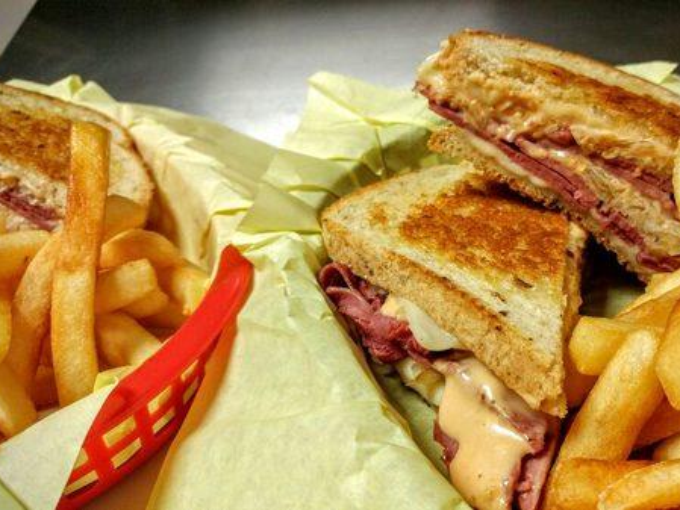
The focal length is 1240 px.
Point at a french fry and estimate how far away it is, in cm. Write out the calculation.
Position in the image: (79, 265)
Edge pixels: (64, 404), (91, 126)
Span in the image = sqrt((91 - 64)^2 + (404 - 126)^2) = 279 px
Real span ≈ 7.7 cm
Distance = focal length * real span / span in the image = 1240 * 7.7 / 279 = 34.2 cm
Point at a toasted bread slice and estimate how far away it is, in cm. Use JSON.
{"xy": [592, 143], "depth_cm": 38.2}
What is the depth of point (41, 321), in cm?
34.6
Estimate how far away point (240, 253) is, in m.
0.38
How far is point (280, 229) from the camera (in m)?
0.39
